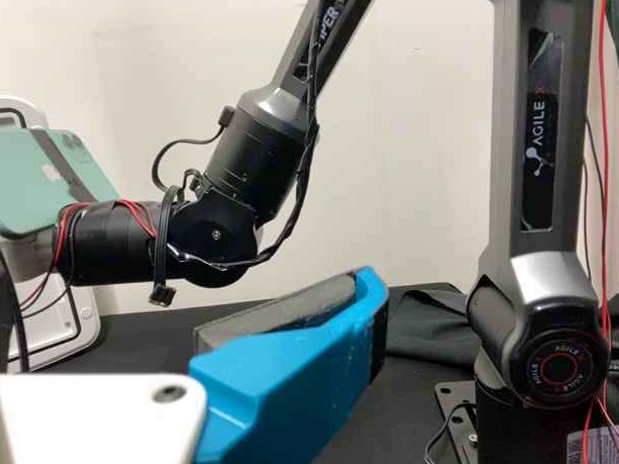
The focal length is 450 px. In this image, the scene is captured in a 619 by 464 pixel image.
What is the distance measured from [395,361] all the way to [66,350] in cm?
45.1

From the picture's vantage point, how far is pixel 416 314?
0.637 m

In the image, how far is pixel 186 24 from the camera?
0.656 meters

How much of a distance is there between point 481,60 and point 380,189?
0.243 m

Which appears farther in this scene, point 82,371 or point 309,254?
point 309,254

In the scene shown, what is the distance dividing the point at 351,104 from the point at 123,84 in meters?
0.338

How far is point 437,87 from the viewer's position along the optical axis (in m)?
0.698

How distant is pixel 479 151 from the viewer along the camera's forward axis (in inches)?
28.70

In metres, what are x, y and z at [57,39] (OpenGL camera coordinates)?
(-0.355, 0.270, -0.646)

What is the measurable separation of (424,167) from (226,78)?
33.6cm

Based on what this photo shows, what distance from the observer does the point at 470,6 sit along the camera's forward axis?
677 millimetres

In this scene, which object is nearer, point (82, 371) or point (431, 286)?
point (82, 371)

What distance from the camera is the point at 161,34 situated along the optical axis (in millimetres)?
657

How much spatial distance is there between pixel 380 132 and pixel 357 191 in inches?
3.80

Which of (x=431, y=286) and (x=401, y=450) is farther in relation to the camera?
(x=431, y=286)

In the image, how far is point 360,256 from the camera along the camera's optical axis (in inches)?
29.63

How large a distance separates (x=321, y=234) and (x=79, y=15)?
0.468 metres

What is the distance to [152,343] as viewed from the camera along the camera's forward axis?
0.657 meters

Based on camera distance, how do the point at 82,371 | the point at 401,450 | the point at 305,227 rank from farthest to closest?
the point at 305,227 > the point at 82,371 > the point at 401,450

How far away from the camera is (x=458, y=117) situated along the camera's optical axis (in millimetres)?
713

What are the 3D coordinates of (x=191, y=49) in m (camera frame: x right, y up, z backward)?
(-0.172, 0.266, -0.664)

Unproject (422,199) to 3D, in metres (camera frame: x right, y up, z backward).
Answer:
(0.184, 0.053, -0.739)

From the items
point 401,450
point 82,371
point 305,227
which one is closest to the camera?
point 401,450
